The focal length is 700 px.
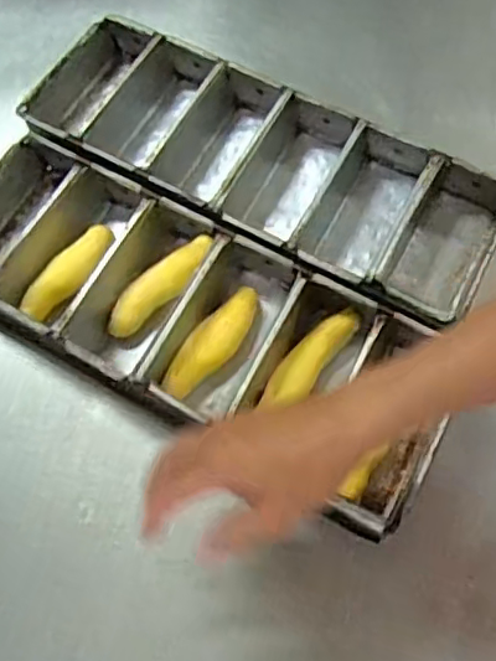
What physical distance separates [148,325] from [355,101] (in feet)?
1.063

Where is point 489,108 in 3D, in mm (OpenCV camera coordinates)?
(257, -236, 710)

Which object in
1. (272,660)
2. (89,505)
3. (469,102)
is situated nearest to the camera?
(272,660)

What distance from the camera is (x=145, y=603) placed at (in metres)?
0.592

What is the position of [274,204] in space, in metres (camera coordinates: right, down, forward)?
(0.027, -0.130, 0.710)

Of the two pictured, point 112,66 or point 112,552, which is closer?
point 112,552

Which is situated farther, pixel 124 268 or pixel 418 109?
pixel 418 109

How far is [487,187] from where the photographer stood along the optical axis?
635mm

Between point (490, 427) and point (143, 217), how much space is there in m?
0.362

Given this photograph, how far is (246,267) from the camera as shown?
67.4 cm

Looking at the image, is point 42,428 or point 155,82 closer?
point 42,428

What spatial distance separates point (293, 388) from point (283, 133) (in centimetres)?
28.8

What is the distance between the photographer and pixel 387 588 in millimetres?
579

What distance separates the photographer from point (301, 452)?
1.452ft

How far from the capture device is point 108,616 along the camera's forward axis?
1.949ft

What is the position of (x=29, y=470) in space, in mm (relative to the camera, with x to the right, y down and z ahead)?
(-187, 117, 644)

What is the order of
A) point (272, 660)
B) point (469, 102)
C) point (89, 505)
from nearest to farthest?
point (272, 660) < point (89, 505) < point (469, 102)

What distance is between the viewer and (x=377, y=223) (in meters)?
0.672

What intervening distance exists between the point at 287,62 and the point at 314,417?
47.6 centimetres

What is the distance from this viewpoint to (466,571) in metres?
0.578

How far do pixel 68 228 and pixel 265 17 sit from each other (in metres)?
0.339

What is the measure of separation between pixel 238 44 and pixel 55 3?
0.780 ft

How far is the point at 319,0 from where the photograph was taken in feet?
2.533
